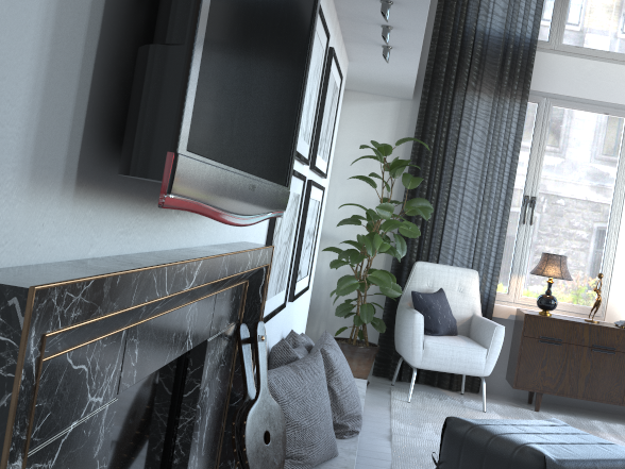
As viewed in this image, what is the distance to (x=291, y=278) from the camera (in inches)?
157

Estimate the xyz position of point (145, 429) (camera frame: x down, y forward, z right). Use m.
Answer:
(0.35, 1.75, -0.30)

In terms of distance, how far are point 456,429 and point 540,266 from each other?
2800mm

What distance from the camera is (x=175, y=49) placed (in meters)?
1.08

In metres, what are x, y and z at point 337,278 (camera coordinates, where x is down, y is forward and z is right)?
(0.30, 6.44, 0.17)

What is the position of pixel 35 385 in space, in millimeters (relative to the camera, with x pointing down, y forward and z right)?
(136, 874, -248)

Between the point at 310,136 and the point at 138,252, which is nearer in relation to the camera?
the point at 138,252

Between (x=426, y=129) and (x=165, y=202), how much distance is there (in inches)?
210

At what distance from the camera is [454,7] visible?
6222mm

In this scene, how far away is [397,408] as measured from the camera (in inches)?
209

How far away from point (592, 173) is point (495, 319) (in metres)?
1.20

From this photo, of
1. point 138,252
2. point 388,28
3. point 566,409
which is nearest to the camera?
point 138,252

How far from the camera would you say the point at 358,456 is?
4132mm

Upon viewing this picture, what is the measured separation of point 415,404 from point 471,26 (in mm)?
2533

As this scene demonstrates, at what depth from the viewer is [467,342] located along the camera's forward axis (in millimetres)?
5655

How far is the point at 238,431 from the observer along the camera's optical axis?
2.27 meters

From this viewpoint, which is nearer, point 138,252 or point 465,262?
point 138,252

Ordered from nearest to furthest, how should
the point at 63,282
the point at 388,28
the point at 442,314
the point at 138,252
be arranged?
the point at 63,282 → the point at 138,252 → the point at 388,28 → the point at 442,314

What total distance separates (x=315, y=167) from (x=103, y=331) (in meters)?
2.87

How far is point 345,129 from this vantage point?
253 inches

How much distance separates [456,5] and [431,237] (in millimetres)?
1567

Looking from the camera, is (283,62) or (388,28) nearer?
(283,62)

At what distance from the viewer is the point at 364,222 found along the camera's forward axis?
6.42 meters
